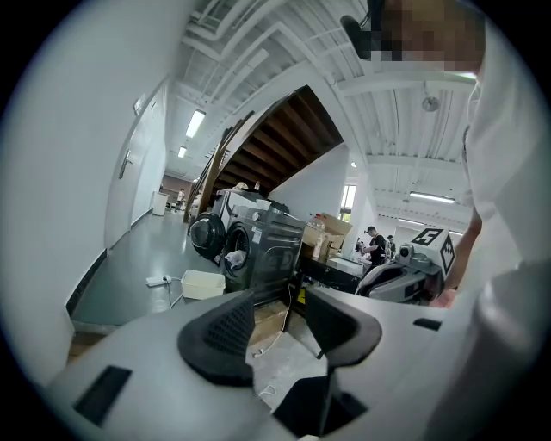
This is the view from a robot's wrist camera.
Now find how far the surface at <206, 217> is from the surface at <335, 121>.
roughly 2.13 m
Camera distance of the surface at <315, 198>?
roughly 2.32 m
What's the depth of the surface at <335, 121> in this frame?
roughly 1.49 m
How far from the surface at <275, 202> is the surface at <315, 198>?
roughly 0.75 m
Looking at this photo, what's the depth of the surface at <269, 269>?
roughly 1.03 m
